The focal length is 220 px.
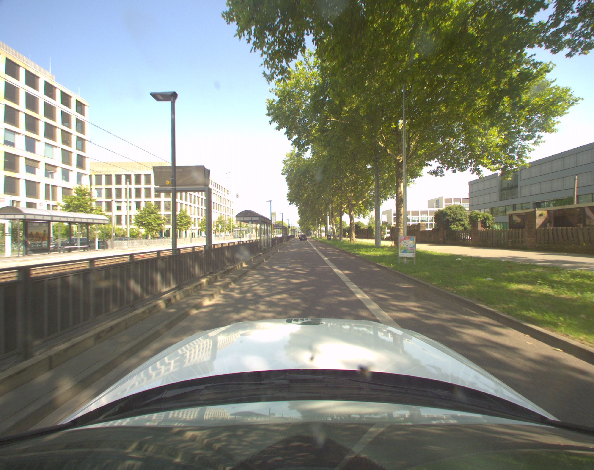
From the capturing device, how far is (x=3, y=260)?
11654mm

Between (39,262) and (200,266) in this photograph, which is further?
(39,262)

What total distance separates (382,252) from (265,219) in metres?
8.97

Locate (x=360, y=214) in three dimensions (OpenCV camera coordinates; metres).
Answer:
(15.53, -5.02, 58.20)

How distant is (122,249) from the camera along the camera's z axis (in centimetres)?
2082

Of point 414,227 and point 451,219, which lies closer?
point 451,219

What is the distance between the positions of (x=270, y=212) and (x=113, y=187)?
2509 inches

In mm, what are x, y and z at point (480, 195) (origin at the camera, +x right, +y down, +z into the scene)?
(49700, -10506, 61479)

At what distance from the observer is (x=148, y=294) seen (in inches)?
164

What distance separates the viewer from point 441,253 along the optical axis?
14.0 meters

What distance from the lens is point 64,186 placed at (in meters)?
43.6

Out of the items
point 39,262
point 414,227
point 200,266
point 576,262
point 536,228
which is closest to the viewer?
point 200,266

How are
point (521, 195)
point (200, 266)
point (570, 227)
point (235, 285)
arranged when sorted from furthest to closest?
point (521, 195), point (570, 227), point (235, 285), point (200, 266)

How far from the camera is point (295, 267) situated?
405 inches

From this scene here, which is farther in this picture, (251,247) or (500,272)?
(251,247)

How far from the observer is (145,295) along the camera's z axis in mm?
4089

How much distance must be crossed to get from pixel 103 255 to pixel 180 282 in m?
14.6

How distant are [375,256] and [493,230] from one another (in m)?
12.1

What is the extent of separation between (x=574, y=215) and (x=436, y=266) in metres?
12.5

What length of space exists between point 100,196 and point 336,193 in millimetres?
67474

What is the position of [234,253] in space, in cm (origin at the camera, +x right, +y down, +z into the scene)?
(-283, 82, 944)

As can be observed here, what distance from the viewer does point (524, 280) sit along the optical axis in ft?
20.5

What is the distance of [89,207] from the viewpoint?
99.0 ft
